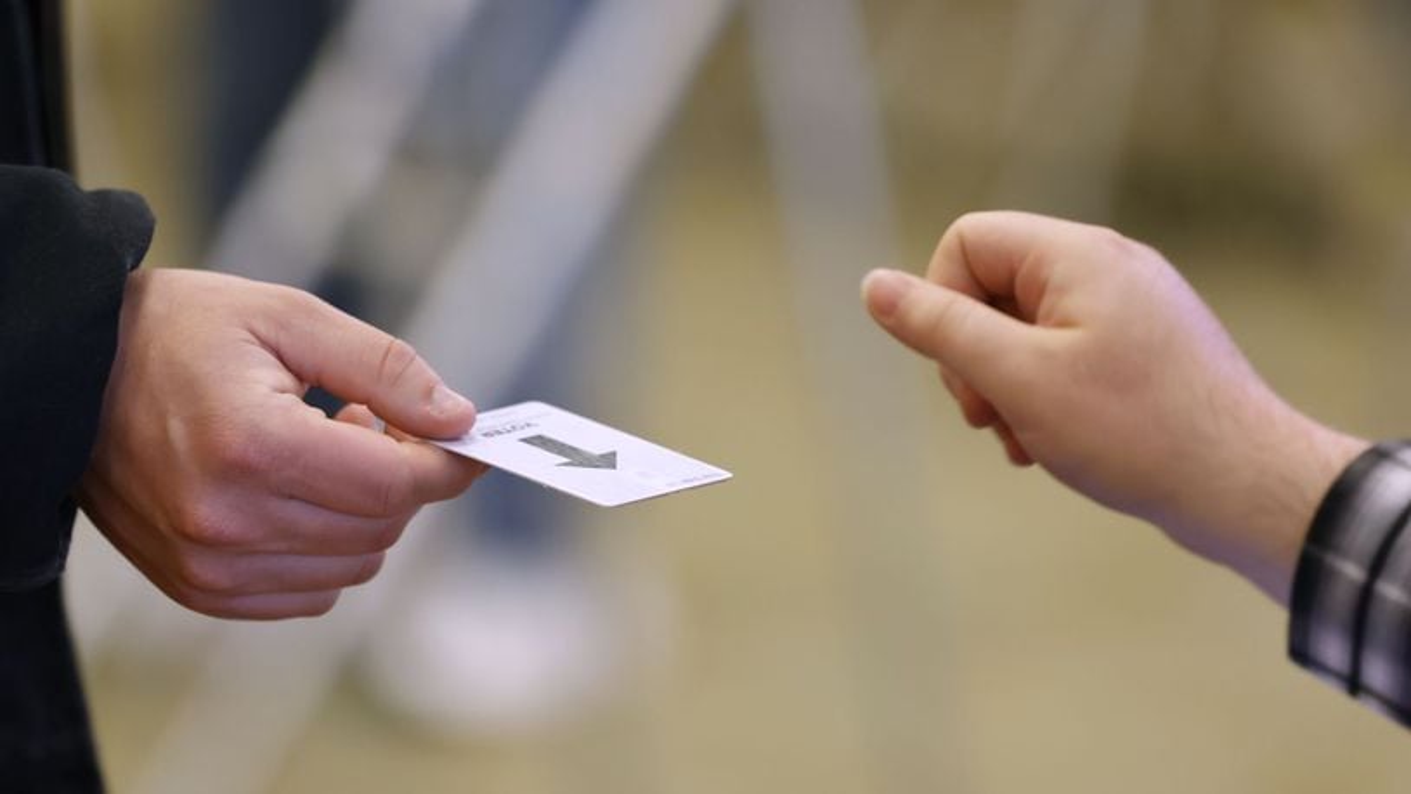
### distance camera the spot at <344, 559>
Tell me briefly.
About 825 millimeters from the camera.

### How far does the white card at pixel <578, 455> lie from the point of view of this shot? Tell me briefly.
It's 795 millimeters away.

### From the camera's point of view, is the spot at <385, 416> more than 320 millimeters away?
Yes.

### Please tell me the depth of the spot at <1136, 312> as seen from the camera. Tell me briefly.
About 799 millimeters from the camera.

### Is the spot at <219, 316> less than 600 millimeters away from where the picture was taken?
No.

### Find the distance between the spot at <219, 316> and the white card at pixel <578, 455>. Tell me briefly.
Looks like 106 millimeters.

